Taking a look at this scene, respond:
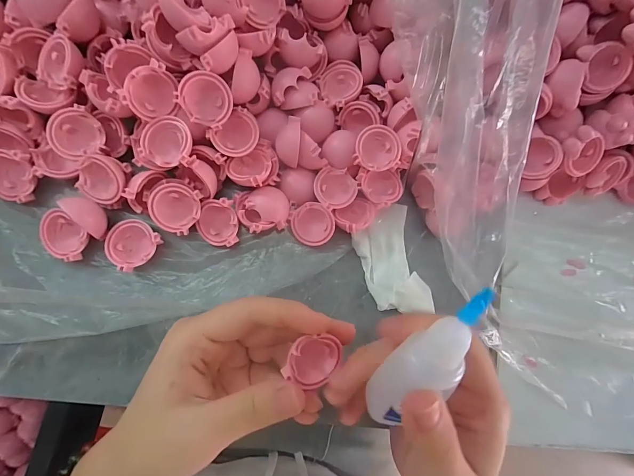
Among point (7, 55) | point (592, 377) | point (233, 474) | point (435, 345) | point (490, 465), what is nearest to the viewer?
point (435, 345)

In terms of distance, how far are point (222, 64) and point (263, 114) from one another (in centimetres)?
4.4

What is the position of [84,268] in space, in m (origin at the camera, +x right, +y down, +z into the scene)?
(-0.149, 0.020, 0.204)

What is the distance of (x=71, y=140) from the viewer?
0.641ft

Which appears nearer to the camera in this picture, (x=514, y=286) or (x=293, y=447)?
(x=514, y=286)

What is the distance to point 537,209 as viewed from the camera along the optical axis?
0.831 feet

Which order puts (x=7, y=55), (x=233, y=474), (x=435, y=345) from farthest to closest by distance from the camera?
(x=233, y=474)
(x=7, y=55)
(x=435, y=345)

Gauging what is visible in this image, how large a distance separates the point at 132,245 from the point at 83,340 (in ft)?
0.217

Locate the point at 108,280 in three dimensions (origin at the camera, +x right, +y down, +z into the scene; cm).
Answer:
(-13.4, 2.7, 20.4)

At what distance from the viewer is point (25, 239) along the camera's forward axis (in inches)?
7.66

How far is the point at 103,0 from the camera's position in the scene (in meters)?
0.197

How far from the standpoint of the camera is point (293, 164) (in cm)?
20.9

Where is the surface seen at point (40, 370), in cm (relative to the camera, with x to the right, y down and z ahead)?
(-17.0, 8.1, 19.4)

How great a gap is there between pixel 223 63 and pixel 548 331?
0.294m

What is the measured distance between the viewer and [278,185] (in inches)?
8.73

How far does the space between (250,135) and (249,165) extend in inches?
0.81

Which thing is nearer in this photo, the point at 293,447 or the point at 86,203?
the point at 86,203

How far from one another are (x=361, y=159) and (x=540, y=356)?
201 mm

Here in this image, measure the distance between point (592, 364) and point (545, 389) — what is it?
43 mm

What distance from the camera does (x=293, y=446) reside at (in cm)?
34.2

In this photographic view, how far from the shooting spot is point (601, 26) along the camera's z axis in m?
0.207

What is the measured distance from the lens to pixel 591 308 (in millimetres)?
244
